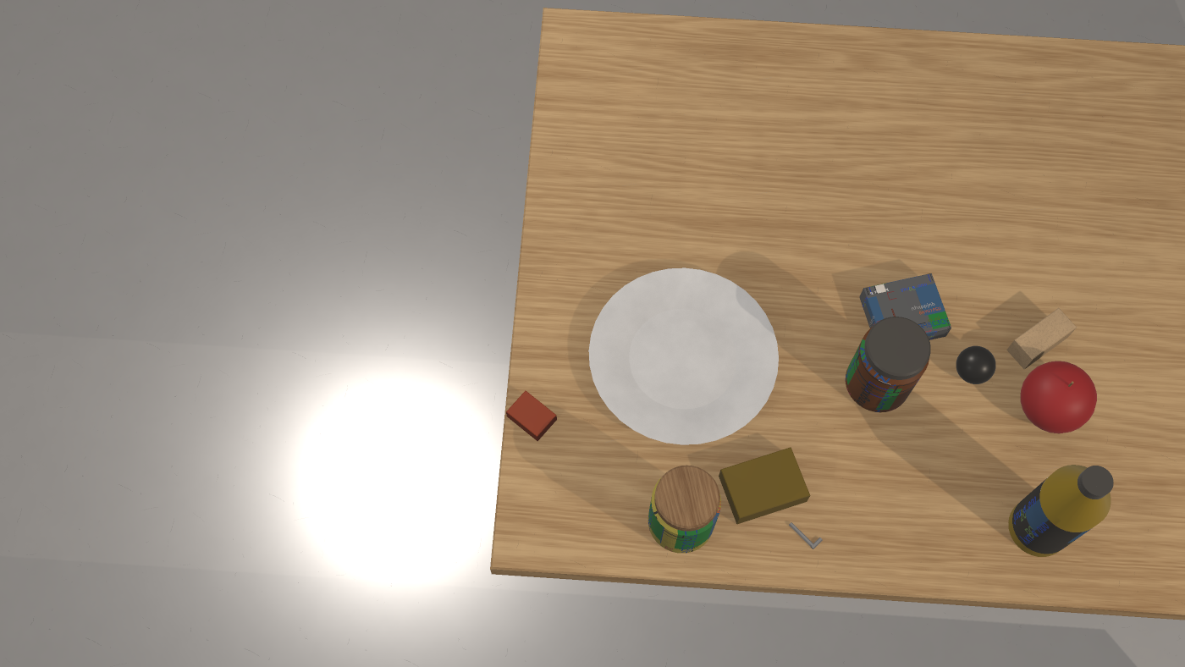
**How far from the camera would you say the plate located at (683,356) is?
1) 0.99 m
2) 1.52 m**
2

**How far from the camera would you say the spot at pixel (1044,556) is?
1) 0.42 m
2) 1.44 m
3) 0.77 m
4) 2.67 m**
2

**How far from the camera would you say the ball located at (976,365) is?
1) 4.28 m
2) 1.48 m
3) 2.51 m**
2

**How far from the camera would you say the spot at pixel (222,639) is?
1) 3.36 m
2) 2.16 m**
2

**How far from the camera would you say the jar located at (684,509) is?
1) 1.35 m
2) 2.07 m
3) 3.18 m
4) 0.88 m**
1

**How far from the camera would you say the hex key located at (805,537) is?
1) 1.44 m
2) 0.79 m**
1

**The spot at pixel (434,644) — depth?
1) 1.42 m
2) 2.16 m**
2

